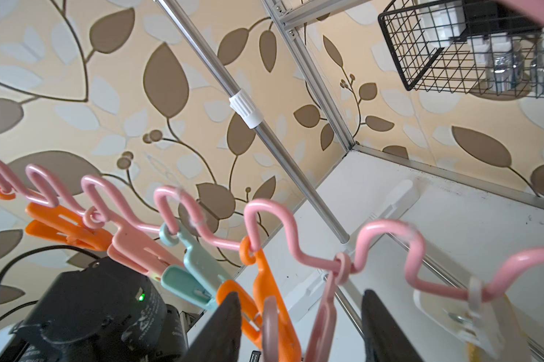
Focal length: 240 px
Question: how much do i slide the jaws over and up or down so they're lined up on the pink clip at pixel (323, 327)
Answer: 8 millimeters to the right, 1 millimeter down

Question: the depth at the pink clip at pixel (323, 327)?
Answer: around 90 millimeters

